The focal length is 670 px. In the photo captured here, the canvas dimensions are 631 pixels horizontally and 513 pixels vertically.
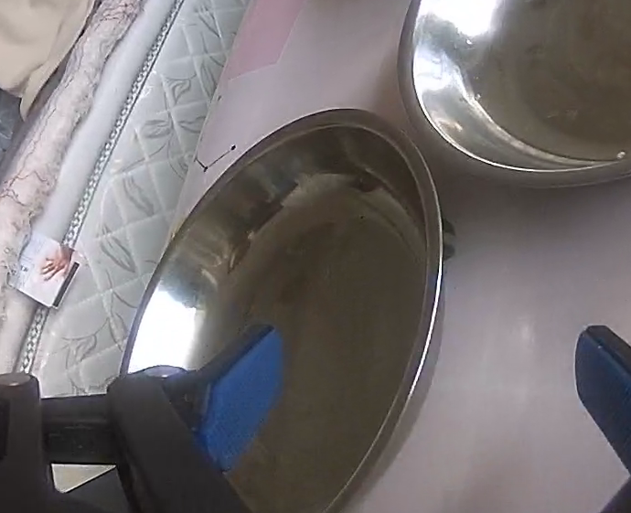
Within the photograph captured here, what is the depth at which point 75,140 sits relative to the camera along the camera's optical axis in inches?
26.91

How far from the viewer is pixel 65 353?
65.4 centimetres

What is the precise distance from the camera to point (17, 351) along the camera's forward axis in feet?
2.081

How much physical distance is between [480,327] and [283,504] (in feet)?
0.343

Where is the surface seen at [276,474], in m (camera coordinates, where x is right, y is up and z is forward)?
(-0.018, -0.088, 0.270)

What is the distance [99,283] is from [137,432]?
0.642 meters

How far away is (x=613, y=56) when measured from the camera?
0.751ft

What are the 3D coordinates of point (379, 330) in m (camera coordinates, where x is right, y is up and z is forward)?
(0.024, -0.028, 0.259)

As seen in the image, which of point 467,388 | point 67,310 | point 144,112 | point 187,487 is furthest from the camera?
point 144,112

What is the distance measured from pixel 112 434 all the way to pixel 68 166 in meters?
0.641

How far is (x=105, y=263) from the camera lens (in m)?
0.700

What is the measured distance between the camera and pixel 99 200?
0.702 metres

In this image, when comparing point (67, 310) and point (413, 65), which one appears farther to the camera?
point (67, 310)

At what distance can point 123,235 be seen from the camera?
0.719 meters

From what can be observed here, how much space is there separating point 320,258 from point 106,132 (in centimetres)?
49.4

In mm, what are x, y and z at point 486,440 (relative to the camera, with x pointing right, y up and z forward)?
(52, -59, 206)

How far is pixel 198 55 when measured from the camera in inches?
31.92

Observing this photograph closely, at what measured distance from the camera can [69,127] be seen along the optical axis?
676 millimetres

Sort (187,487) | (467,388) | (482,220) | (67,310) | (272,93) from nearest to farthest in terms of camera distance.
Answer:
1. (187,487)
2. (467,388)
3. (482,220)
4. (272,93)
5. (67,310)

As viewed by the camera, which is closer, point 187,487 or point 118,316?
point 187,487

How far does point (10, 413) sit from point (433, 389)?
170mm

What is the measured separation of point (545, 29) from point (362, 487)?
0.631 feet

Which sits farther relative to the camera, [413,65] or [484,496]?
[413,65]
